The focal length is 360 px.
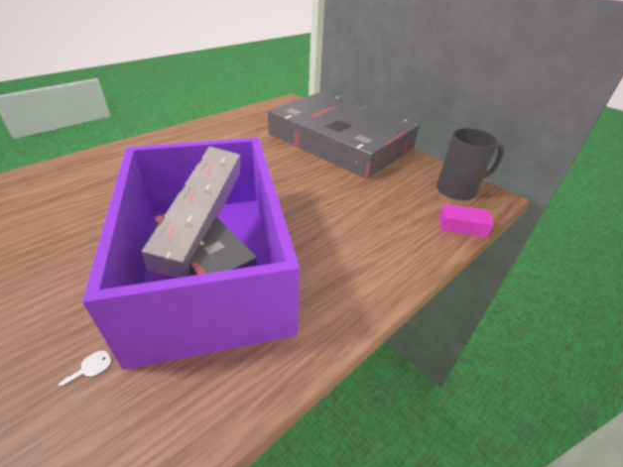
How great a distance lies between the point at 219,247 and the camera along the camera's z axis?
0.424 meters

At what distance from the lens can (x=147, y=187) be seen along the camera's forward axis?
22.71 inches

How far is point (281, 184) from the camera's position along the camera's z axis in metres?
0.695

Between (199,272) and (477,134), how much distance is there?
56.0 centimetres

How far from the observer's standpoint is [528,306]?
5.452 ft

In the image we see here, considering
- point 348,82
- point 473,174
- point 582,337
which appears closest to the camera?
point 473,174

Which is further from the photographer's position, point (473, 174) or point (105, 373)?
point (473, 174)

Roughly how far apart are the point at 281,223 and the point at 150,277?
0.721 ft

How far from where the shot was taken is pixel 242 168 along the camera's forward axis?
1.958ft

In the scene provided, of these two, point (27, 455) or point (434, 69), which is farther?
point (434, 69)

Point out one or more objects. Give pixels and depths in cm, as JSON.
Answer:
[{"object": "block", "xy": [465, 220], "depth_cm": 58.5}, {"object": "key", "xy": [91, 366], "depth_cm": 39.7}, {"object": "box", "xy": [191, 213], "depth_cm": 42.7}, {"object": "mug", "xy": [468, 163], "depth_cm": 63.0}]

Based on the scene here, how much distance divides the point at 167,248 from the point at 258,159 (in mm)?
203

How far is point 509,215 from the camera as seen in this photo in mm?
649

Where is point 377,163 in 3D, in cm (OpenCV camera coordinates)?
(13.3, -14.3, 72.3)

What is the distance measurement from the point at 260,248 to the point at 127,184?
0.666ft

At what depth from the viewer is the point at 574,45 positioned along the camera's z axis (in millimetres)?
641

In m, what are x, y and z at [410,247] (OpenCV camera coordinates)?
(0.158, 0.022, 0.573)

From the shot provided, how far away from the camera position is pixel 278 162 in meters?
0.761
